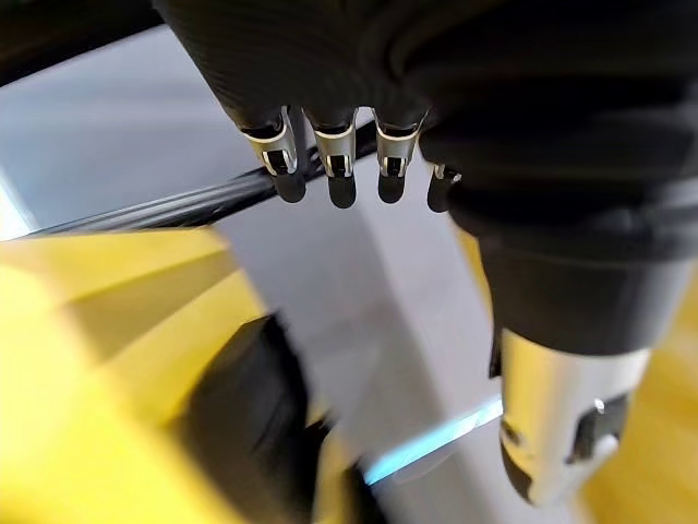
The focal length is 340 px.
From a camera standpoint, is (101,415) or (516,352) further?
(101,415)

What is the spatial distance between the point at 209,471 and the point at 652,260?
14.4 cm

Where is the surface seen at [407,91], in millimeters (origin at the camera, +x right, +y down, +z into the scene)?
(9, -35, 62)

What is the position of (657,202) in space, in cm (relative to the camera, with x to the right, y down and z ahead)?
(4.2, -1.1, 4.8)

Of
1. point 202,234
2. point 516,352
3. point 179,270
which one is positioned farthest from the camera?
point 202,234

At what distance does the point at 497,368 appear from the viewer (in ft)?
0.262

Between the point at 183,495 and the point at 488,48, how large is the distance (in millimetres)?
145

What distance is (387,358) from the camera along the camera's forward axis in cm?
77.1

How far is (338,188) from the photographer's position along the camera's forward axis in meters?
0.184

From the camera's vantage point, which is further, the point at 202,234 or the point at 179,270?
the point at 202,234

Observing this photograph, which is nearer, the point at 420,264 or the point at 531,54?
the point at 531,54

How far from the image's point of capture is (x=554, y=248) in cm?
5.2

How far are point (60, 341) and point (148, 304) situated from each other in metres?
0.038

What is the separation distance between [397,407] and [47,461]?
0.750m

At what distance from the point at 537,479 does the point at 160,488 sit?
113 mm

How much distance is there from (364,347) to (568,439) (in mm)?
694

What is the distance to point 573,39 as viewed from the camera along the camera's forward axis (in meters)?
0.042

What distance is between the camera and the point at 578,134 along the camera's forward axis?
0.046 meters

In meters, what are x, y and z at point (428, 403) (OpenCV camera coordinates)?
(0.168, 0.287, 0.806)

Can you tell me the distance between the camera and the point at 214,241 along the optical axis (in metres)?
0.227

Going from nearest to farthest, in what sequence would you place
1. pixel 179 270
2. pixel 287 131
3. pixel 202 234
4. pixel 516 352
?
pixel 516 352
pixel 287 131
pixel 179 270
pixel 202 234

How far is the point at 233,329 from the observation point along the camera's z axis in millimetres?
193

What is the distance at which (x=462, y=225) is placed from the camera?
6.6 cm
